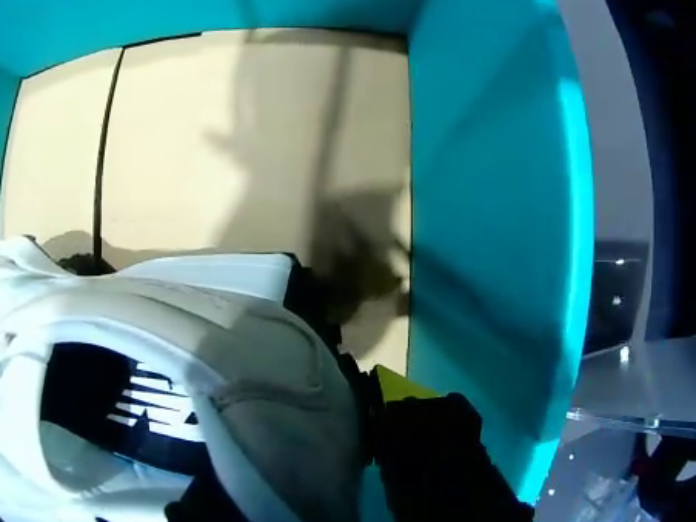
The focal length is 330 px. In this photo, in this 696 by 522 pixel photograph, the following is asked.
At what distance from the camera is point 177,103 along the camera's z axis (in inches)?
6.95

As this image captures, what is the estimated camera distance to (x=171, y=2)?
13.2 centimetres

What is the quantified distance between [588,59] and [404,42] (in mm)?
208

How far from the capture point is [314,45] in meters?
0.182

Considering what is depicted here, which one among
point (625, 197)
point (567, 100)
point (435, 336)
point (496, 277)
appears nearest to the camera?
point (567, 100)

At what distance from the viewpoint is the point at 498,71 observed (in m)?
0.089

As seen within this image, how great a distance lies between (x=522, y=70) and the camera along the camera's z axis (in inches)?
2.96

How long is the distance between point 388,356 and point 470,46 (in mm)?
179

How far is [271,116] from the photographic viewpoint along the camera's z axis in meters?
0.184

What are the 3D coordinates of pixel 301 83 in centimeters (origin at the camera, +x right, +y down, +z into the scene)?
(-3.1, -11.2, 18.4)

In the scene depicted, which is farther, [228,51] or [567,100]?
[228,51]

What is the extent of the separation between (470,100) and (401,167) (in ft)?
0.280

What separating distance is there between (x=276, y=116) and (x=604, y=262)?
29.2 cm

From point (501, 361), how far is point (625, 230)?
259mm

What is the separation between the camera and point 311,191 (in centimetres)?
19.1

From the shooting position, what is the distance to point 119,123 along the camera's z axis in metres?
0.172

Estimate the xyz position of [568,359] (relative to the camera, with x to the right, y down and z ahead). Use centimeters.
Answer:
(5.6, 2.6, 6.7)

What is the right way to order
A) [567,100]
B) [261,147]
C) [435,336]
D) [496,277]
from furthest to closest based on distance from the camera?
[261,147] > [435,336] > [496,277] > [567,100]

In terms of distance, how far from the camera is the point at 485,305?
0.108 m

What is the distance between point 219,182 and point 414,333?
0.151 metres

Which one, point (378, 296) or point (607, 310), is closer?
point (378, 296)

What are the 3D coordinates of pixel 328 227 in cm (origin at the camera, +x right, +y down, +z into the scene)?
(-1.2, -2.0, 19.4)

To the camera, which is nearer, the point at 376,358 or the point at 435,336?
the point at 435,336
